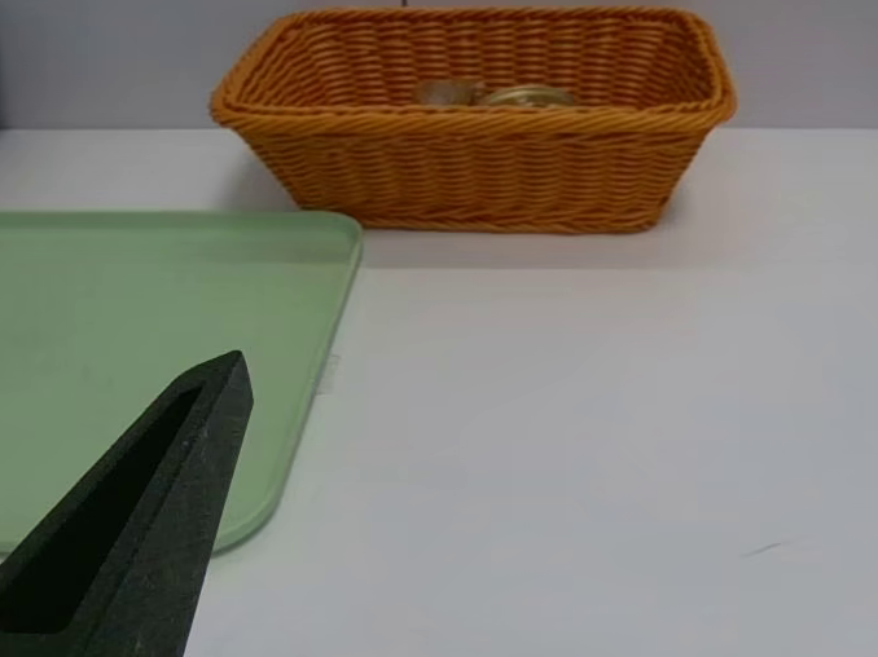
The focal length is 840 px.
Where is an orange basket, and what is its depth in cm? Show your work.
Pixel: (378, 158)
Endpoints: (215, 119), (725, 119)
Apparent size = 725 − 215 = 510 px
Real size ≈ 27.0 cm
Distance = focal length × real size / apparent size = 840 × 27.0 / 510 = 44.5 cm
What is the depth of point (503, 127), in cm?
43.8
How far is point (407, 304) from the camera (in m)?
0.46
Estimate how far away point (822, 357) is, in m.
0.41
